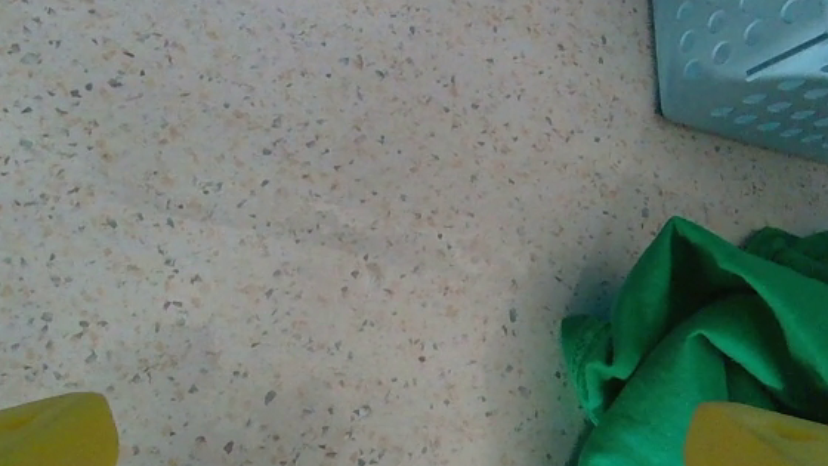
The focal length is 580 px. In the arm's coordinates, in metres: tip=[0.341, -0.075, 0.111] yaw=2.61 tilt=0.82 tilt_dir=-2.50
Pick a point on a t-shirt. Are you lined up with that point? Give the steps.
T-shirt: pixel (701, 367)
Spot straight below the gripper: (278, 403)
Gap right in the picture ≈ 0.115 m
Gap up in the picture ≈ 0.012 m
Picture right, in the arm's axes = (cos(yaw), sin(yaw)) = (cos(2.61), sin(2.61)) = (-0.862, 0.507)
Picture up, in the arm's axes = (-sin(yaw), cos(yaw)) = (-0.507, -0.862)
Move = gap right × picture right + gap up × picture up = 0.115 × (-0.862, 0.507) + 0.012 × (-0.507, -0.862) = (-0.105, 0.048) m
Target = tip + move = (0.341, -0.075) + (-0.105, 0.048) = (0.236, -0.027) m
Distance to move = √((-0.105)² + 0.048²) = 0.115 m
Lined up (within 0.02 m)? 0.115 ≥ 0.02, so no
